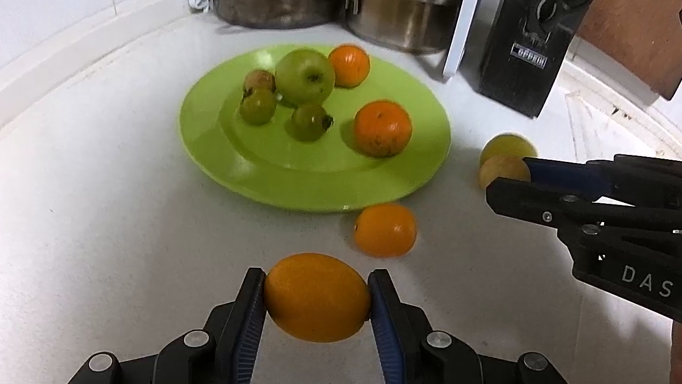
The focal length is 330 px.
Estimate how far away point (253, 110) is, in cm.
24.5
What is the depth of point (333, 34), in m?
0.41
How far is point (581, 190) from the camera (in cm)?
13.3
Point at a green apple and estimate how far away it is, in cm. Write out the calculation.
Pixel: (304, 72)
Edge pixels: (275, 77), (334, 77)
Size in the image = 334 - 275 = 59 px
Real size ~ 4.8 cm
Depth = focal length * real size / size in the image = 330 * 4.8 / 59 = 26.8 cm
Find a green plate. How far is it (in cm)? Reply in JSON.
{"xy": [262, 164], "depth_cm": 22.6}
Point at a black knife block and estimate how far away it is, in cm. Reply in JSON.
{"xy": [522, 60], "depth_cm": 28.8}
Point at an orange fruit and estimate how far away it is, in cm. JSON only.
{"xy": [319, 300], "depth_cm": 10.2}
